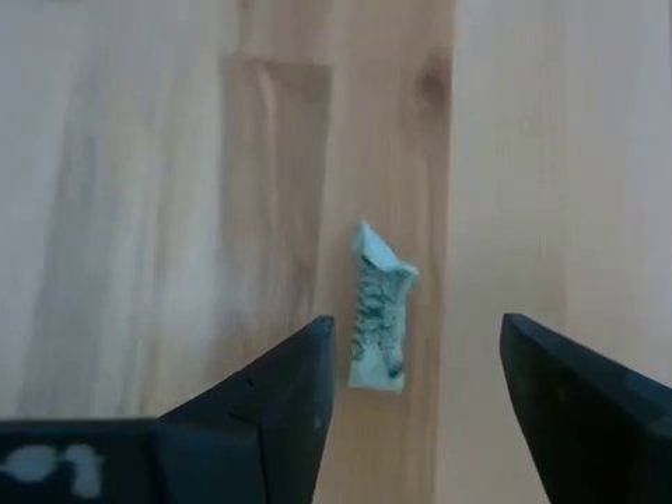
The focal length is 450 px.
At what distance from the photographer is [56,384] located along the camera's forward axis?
148 millimetres

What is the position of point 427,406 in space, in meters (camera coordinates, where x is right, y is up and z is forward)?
(0.030, -0.051, 0.147)

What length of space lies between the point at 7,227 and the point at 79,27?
0.237ft

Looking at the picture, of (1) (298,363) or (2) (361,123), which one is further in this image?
(2) (361,123)

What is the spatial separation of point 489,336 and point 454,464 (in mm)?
43

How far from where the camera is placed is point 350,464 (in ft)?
0.473

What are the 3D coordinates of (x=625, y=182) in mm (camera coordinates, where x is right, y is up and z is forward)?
(107, 26, 158)

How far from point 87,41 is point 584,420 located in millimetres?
186

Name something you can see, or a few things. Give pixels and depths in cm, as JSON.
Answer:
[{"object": "single crumpled green-and-white packet", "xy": [380, 329], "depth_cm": 13.6}]

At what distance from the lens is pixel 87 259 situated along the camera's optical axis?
0.154 meters

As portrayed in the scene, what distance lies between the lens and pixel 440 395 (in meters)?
0.147

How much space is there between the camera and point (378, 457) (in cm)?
14.4

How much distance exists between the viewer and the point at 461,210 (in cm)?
15.6

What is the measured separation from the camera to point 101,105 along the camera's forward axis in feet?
0.530

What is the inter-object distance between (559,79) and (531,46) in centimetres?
1.6

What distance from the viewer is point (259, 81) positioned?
0.163m

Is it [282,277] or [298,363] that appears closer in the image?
[298,363]

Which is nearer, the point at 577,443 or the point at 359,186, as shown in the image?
the point at 577,443
